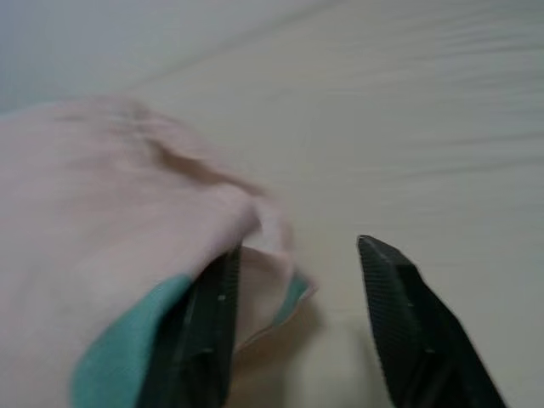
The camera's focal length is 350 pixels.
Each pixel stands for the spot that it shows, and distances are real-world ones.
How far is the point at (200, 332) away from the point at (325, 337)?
0.112 metres

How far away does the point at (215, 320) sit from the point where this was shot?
0.070 metres

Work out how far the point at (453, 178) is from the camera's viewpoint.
0.233 metres

